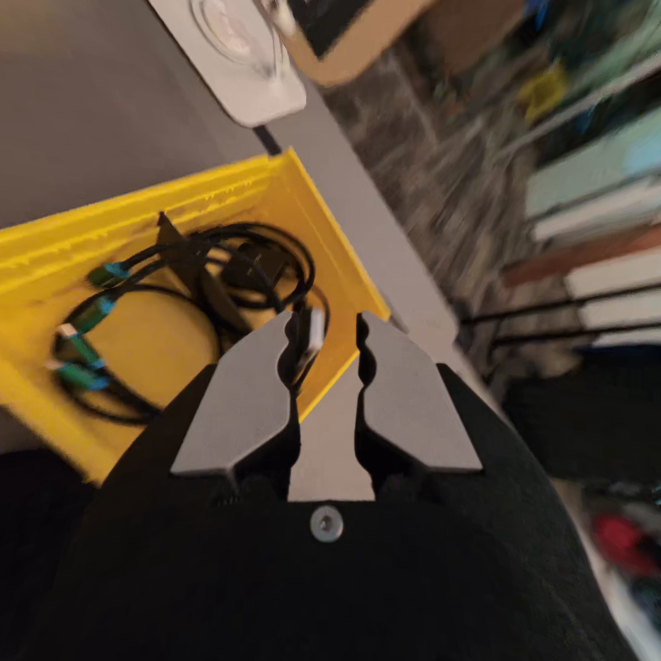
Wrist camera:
- camera-to-silver plug at (315, 332) distance: 234 millimeters
- pixel (589, 192) distance from viewpoint: 3043 millimeters
- pixel (451, 140) farther than the yellow bin at (322, 229) by: 2220 millimeters
